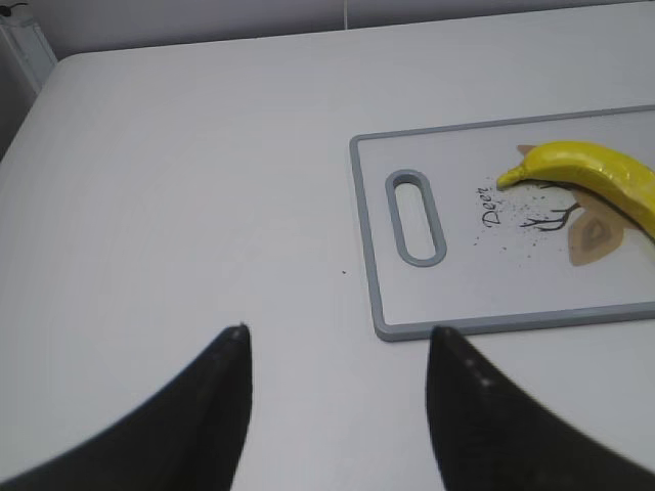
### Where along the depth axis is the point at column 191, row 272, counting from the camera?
42.2 cm

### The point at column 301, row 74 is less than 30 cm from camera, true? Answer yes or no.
No

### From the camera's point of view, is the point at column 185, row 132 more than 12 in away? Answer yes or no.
Yes

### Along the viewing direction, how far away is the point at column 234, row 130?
54.0 cm

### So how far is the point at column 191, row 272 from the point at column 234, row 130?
18.6 cm

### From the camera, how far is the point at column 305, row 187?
47.5 cm

